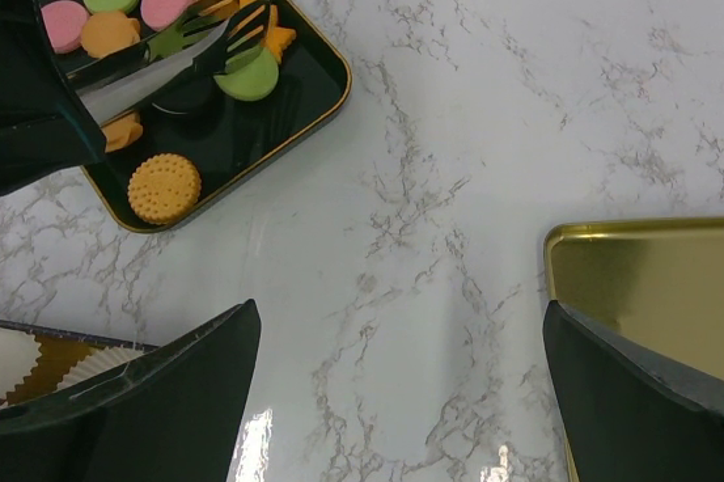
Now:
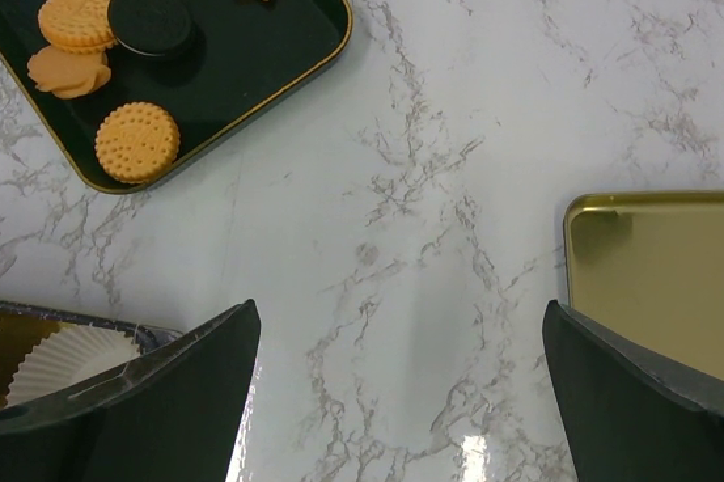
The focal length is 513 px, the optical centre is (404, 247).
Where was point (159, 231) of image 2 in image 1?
[181, 266]
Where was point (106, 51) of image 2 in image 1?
[139, 111]
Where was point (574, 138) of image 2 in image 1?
[552, 174]
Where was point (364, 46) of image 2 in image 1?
[363, 100]
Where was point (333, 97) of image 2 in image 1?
[335, 145]
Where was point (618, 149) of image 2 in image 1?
[593, 184]
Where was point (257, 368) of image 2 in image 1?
[267, 388]
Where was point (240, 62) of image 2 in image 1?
[254, 117]
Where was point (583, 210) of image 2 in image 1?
[561, 238]
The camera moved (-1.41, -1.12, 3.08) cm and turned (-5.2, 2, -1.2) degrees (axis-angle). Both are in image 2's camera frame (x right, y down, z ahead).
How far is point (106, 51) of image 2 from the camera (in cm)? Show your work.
In image 1: (139, 111)
Lens distortion: small
Without the rotation = (139, 111) rotated by (5.2, -2, 1.2) degrees = (111, 51)
Disparity in x = 111 - 106 = 5 px, too small to triangulate
Depth ≈ 31.7 cm
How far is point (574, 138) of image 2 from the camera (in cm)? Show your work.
In image 1: (552, 174)
Lens distortion: small
Without the rotation = (552, 174) rotated by (5.2, -2, 1.2) degrees = (537, 130)
Disparity in x = 537 - 574 = -37 px
Pixels from centre = 537 - 404 = 133 px
Depth = (focal length × move right - pixels from centre × move ahead) / disparity = (513 × (-1.41) - 133 × 3.08) / (-37) = (-723.33 - 409.64) / (-37) = -1132.97 / (-37) = 30.6 cm
